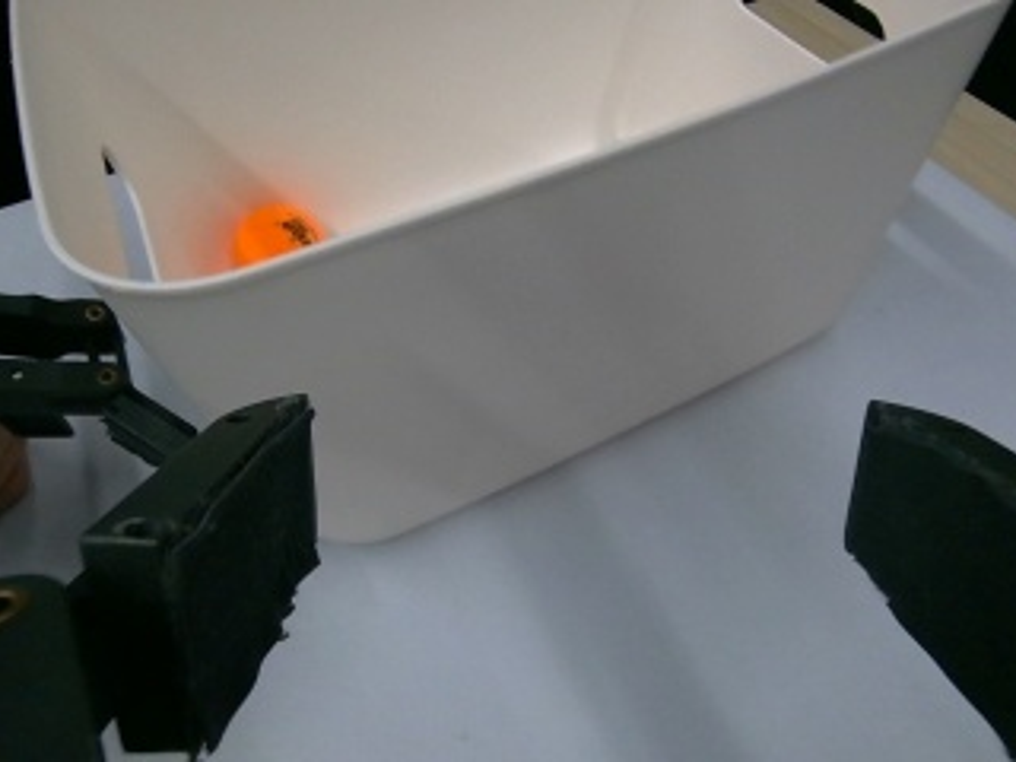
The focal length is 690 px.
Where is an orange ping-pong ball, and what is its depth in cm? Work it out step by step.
Pixel: (277, 230)
Edge pixels: (236, 242), (312, 217)
Apparent size = sqrt((312 - 236)**2 + (242 - 217)**2) = 80 px
Real size ~ 3.8 cm
Distance = focal length * real size / apparent size = 690 * 3.8 / 80 = 32.8 cm
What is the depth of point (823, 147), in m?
0.180
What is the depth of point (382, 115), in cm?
31.2
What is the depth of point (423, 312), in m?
0.158
